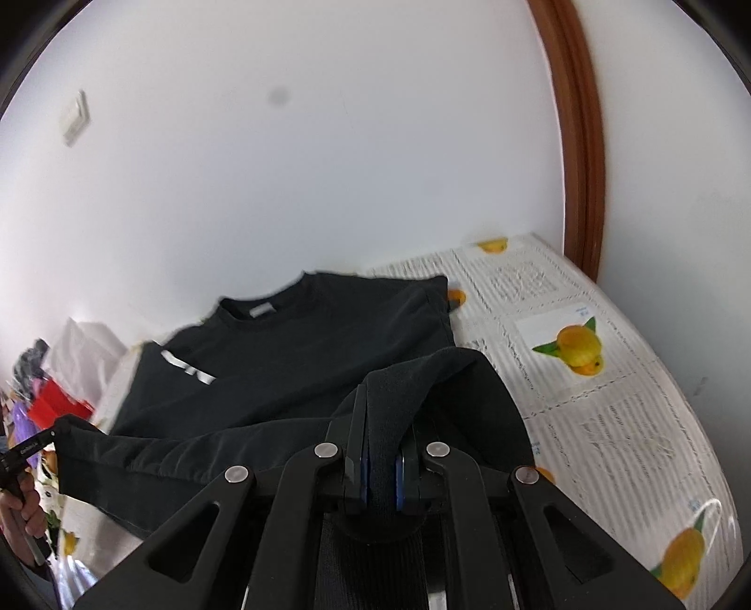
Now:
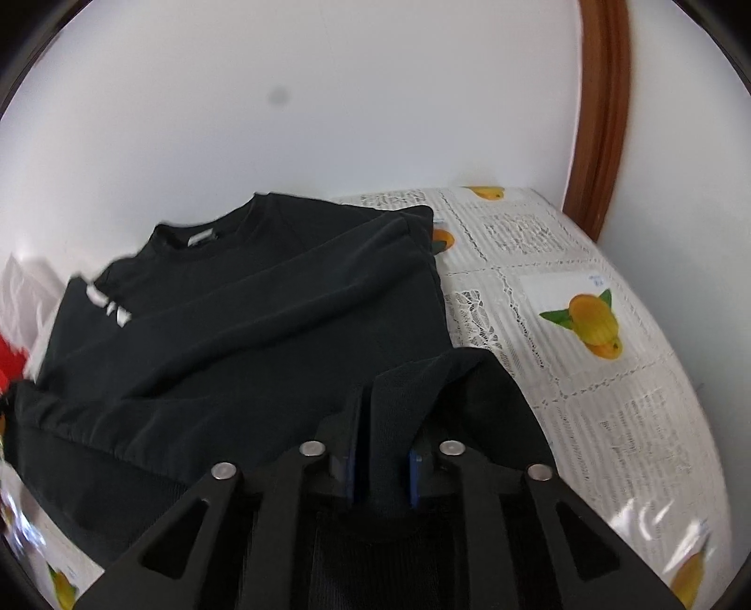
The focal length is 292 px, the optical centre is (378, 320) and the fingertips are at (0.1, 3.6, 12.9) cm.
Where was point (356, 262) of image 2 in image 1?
[391, 330]
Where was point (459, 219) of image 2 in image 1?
[469, 277]
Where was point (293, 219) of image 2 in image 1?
[338, 294]
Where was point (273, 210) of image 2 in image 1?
[321, 287]
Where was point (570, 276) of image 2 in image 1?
[559, 312]
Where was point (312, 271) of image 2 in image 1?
[359, 338]
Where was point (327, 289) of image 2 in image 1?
[372, 352]
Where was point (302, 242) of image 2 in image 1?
[348, 314]
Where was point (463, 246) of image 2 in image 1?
[473, 301]
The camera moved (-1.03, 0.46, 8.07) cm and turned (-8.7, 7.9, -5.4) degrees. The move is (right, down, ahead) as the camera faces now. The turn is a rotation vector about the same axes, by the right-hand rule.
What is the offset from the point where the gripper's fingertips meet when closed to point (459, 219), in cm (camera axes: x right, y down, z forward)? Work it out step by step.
Same point in image 1: (469, 277)
Lens distortion: small
Without the rotation = (469, 277) rotated by (8.7, -7.9, 5.4) degrees = (434, 240)
Disparity in x = 434 - 459 = -25 px
Pixels from centre = 434 - 378 = 56 px
Depth = (focal length * move right - pixels from centre * move ahead) / disparity = (292 * (-1.03) - 56 * 8.07) / (-25) = (-300.76 - 451.92) / (-25) = -752.68 / (-25) = 30.1 cm
Right of the camera ≈ 8.9 cm
Down from the camera ≈ -11.3 cm
From the fingertips = (right, down, depth) - fingertips = (8.9, -11.3, 30.1) - (0.1, 3.6, 12.9) = (8.8, -14.9, 17.2) cm
Between the fingers? no
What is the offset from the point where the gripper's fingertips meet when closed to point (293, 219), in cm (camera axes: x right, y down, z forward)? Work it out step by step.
Same point in image 1: (338, 294)
Lens distortion: too large to triangulate
Depth ≈ 27.8 cm
Right of the camera ≈ -8.8 cm
Down from the camera ≈ -10.5 cm
From the fingertips = (right, down, depth) - fingertips = (-8.8, -10.5, 27.8) - (0.1, 3.6, 12.9) = (-8.9, -14.1, 14.9) cm
Between the fingers? no
